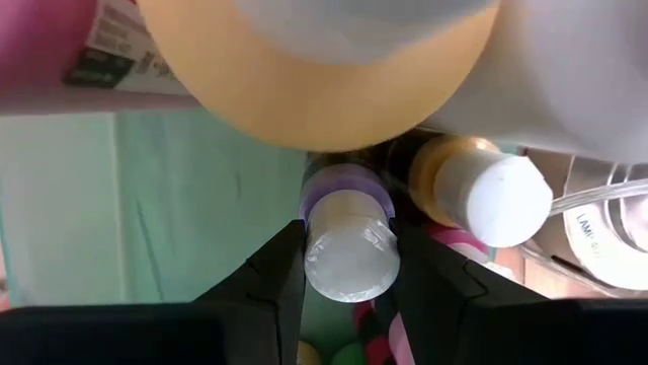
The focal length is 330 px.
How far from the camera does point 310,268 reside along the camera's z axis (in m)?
0.09

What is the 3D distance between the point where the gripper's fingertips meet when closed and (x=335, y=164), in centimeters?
2.8

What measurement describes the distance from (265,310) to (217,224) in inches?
5.49

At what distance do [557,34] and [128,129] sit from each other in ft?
0.60

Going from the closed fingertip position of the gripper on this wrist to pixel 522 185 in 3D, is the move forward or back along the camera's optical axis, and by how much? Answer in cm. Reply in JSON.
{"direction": "back", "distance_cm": 2.0}

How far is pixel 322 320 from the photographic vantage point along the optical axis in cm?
20.5

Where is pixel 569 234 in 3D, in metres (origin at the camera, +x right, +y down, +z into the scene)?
(0.133, 0.029, 0.174)

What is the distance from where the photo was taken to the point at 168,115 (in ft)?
0.56

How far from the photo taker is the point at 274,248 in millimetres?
81

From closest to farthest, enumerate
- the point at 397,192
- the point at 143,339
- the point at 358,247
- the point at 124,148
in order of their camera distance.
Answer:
the point at 143,339, the point at 358,247, the point at 397,192, the point at 124,148

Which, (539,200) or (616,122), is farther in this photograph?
(539,200)

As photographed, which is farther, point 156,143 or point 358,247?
point 156,143

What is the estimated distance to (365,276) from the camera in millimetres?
94

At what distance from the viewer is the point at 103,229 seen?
179 mm

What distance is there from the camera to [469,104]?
0.223 ft

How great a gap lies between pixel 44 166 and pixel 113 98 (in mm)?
130

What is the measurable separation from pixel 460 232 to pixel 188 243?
14.5 centimetres

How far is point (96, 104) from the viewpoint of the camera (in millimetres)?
76

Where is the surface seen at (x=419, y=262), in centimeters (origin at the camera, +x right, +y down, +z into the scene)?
(2.3, 1.9, 7.8)

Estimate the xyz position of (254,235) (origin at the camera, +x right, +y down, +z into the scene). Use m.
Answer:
(-0.039, 0.032, 0.190)

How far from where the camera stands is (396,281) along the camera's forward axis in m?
0.10

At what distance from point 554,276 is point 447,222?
163 mm

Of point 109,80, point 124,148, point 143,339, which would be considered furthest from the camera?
point 124,148

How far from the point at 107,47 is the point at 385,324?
14.4 centimetres

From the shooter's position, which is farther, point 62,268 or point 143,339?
point 62,268

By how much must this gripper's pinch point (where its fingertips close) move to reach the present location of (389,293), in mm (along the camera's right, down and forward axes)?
(20, 33, 41)

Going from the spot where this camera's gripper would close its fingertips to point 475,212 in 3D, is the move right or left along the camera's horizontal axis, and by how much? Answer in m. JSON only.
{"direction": "right", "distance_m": 0.032}
